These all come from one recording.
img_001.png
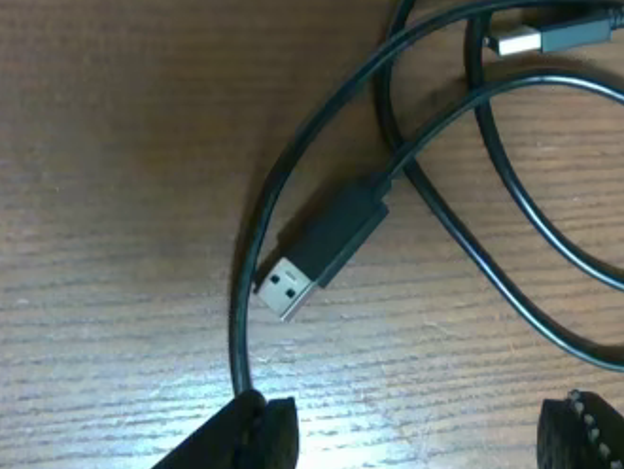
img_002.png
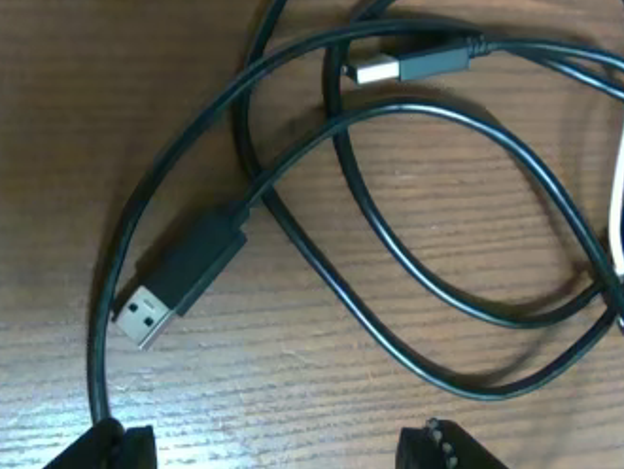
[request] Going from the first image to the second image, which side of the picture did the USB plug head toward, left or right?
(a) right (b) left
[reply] (b) left
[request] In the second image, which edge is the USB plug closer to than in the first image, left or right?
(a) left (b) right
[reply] (a) left
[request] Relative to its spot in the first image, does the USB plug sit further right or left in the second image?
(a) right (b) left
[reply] (b) left
